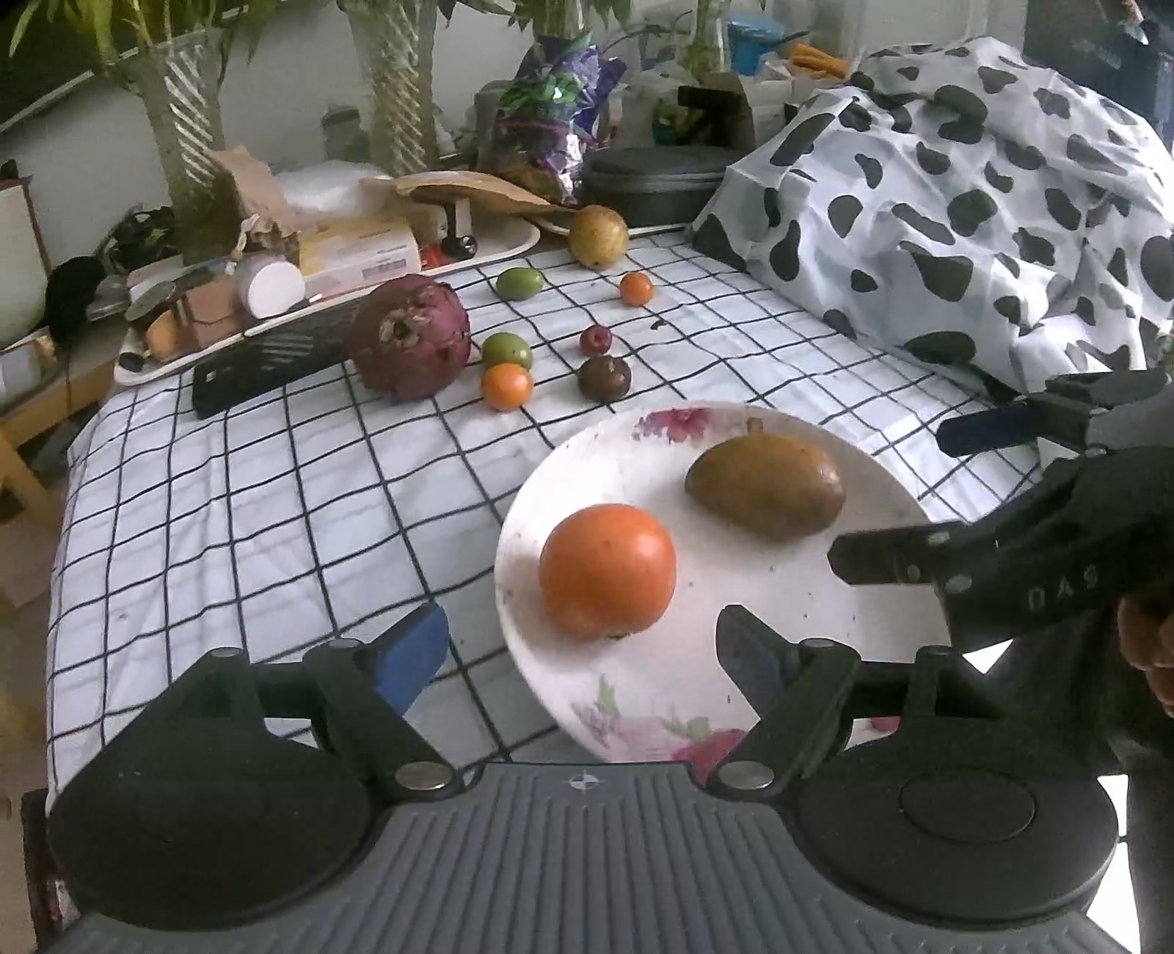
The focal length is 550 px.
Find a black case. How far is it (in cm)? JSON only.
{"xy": [658, 183], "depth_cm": 46.9}
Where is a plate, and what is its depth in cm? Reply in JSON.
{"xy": [646, 697], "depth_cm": 19.7}
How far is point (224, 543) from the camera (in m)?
0.248
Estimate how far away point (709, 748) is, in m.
0.179
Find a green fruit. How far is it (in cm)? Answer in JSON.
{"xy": [519, 282], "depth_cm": 41.2}
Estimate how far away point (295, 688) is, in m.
0.085
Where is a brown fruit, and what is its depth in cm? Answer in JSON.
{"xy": [776, 485], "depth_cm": 23.4}
